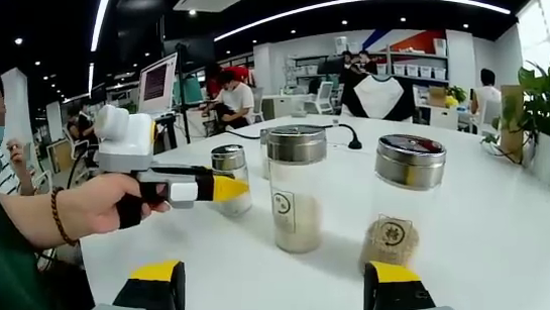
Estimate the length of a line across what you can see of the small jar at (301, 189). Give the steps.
Real span ≈ 4.6 cm
Endpoints: (270, 189), (322, 189)
Span in the image = 322 - 270 = 52 px
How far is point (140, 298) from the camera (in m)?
0.063
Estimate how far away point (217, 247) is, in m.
0.222
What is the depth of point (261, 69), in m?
5.467
